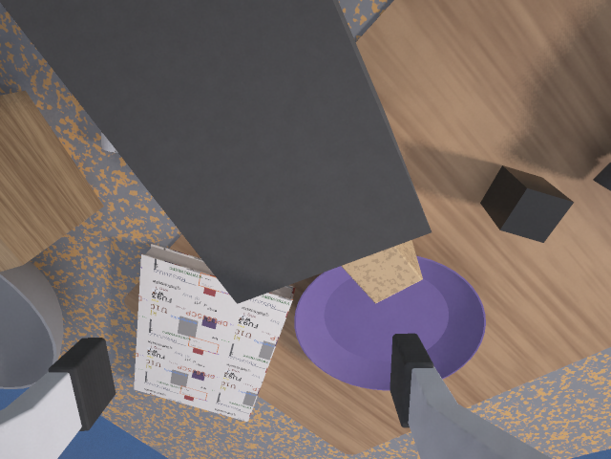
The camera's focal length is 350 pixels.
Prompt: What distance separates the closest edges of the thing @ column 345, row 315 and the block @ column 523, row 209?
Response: 48 millimeters

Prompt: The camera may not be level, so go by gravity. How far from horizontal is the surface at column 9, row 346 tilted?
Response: 49°

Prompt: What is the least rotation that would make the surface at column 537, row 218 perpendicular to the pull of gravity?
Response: 0°

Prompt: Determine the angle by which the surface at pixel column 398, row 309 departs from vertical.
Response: 90°

